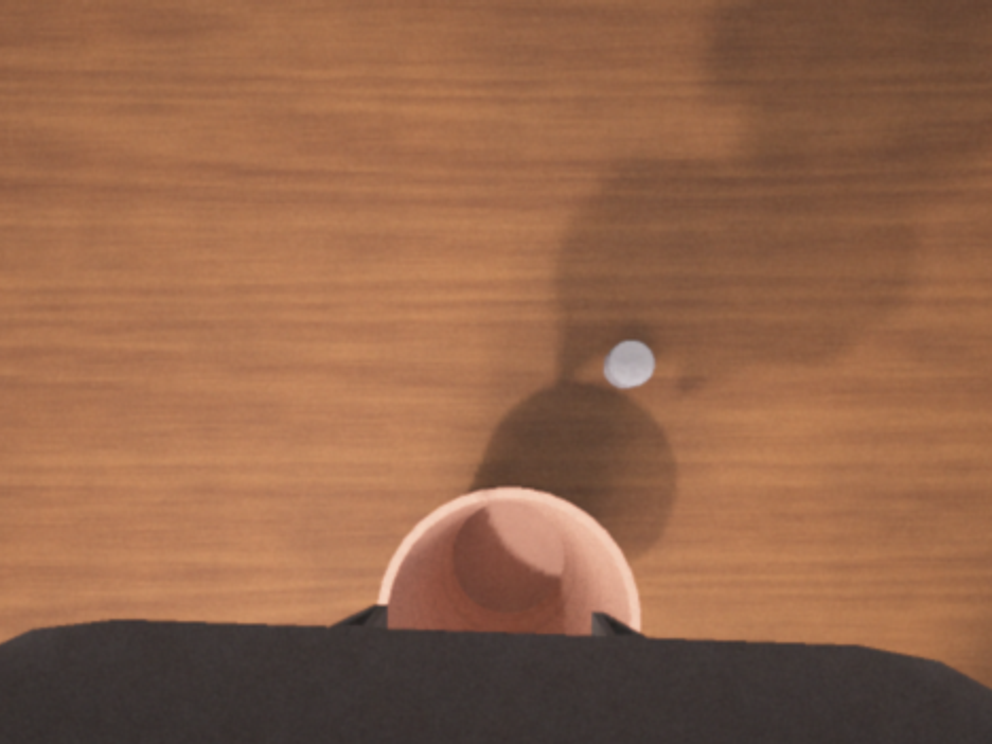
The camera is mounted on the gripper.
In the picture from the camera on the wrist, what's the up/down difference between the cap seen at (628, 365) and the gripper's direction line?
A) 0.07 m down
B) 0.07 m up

B

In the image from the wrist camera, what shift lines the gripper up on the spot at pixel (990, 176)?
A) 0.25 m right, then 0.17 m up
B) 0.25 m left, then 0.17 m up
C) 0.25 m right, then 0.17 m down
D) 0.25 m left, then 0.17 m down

A

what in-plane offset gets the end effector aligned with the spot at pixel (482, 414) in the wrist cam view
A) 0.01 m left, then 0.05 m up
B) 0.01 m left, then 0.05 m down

A

